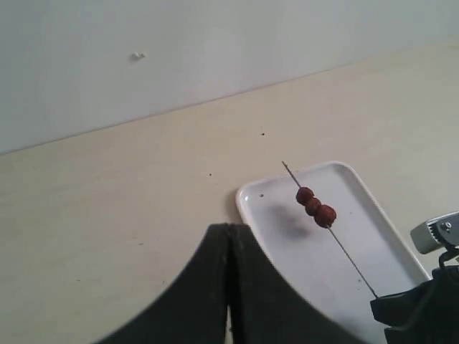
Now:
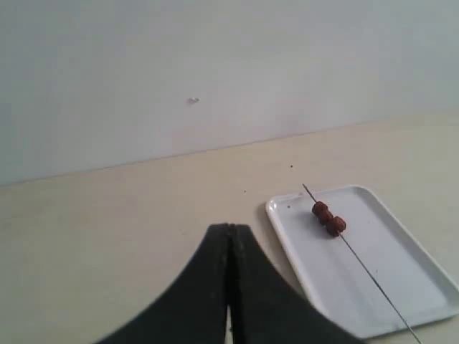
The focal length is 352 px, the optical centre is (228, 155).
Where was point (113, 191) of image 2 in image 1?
[45, 183]
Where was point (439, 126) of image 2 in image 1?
[426, 68]
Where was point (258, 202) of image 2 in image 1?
[226, 191]
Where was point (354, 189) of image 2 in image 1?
[335, 167]
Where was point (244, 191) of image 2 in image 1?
[210, 175]
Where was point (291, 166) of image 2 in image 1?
[262, 133]
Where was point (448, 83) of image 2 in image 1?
[442, 14]
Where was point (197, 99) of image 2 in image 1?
[142, 55]
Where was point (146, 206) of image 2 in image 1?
[90, 203]
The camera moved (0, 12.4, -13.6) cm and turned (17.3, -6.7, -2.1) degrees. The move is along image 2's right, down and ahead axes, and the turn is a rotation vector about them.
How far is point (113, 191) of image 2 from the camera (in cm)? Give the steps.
Same point in image 1: (45, 183)
Lens distortion: small
With the camera's turn undone = (45, 183) rotated by (-17.3, 6.7, 2.1) degrees = (81, 285)
Disparity in y = 285 - 191 = 94 px
Pixels from centre = 285 - 155 = 130 px
Depth = (focal length * move down - pixels from centre * move ahead) / disparity = (352 * 12.4 - 130 * (-13.6)) / 94 = (4364.8 - (-1768)) / 94 = 6132.8 / 94 = 65.2 cm
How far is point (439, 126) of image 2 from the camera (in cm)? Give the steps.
Same point in image 1: (426, 68)
Lens distortion: small
With the camera's turn undone = (426, 68) rotated by (-17.3, 6.7, 2.1) degrees = (479, 182)
Disparity in y = 182 - 126 = 56 px
Pixels from centre = 182 - 155 = 27 px
Depth = (focal length * move down - pixels from centre * move ahead) / disparity = (352 * 12.4 - 27 * (-13.6)) / 56 = (4364.8 - (-367.2)) / 56 = 4732 / 56 = 84.5 cm
